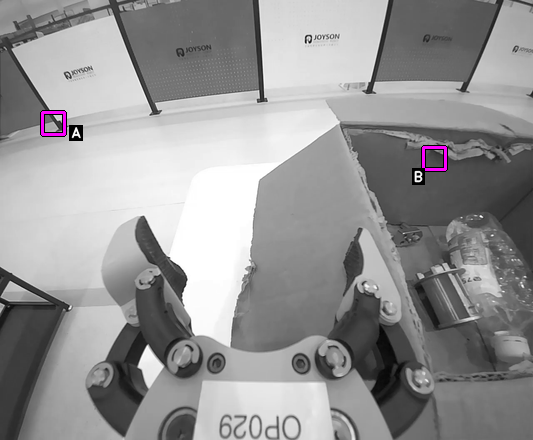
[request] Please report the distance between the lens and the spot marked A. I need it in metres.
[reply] ~2.635 m
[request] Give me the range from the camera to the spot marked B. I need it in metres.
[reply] ~0.227 m
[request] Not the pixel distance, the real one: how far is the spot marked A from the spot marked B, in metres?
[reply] ~4.205 m
